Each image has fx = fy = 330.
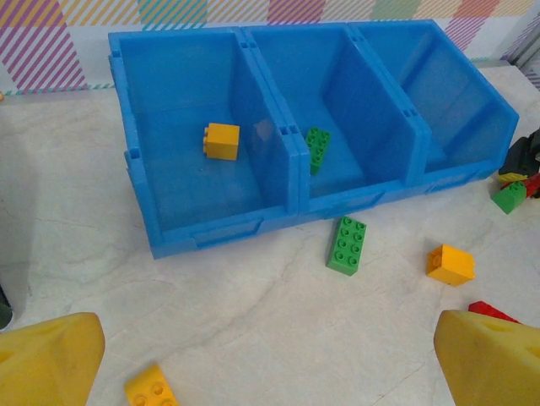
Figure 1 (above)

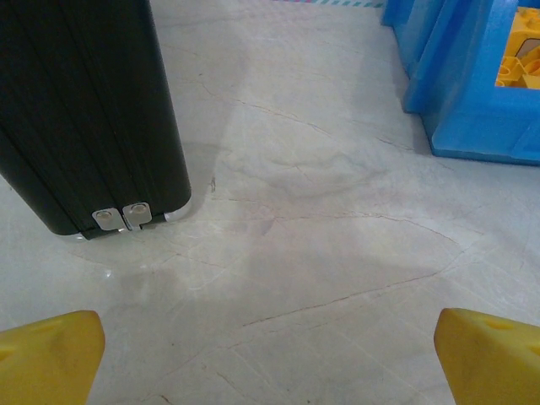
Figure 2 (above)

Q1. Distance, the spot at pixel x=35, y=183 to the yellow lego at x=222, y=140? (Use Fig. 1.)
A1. I'd say 8.7 in.

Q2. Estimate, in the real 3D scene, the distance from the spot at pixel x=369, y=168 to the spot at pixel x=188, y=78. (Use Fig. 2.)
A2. Close to 6.1 in.

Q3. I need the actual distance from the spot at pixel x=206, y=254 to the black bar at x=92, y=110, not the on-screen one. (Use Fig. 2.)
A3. I get 3.4 in.

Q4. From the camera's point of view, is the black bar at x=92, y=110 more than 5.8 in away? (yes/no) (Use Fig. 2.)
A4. no

